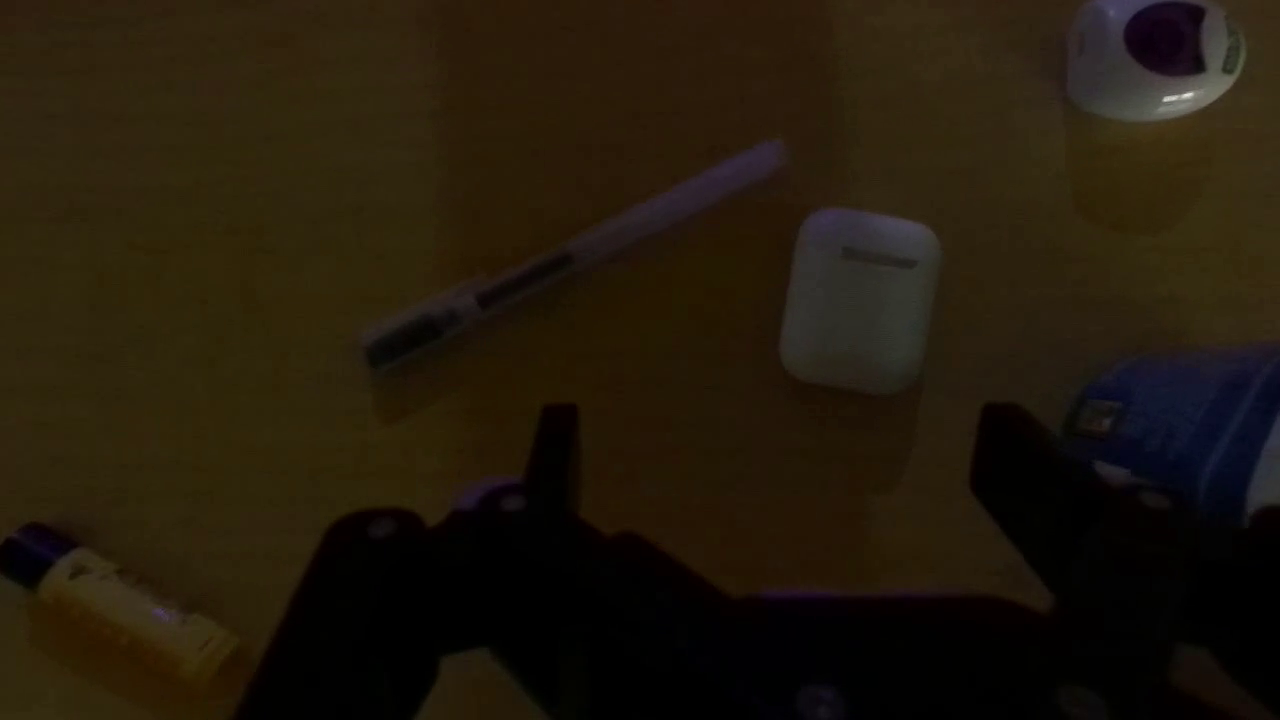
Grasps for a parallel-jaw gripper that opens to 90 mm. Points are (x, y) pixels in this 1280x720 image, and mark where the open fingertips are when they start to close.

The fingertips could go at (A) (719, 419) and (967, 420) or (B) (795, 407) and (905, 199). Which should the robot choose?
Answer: B

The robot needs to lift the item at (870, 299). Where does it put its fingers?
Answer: [[747, 288], [949, 320]]

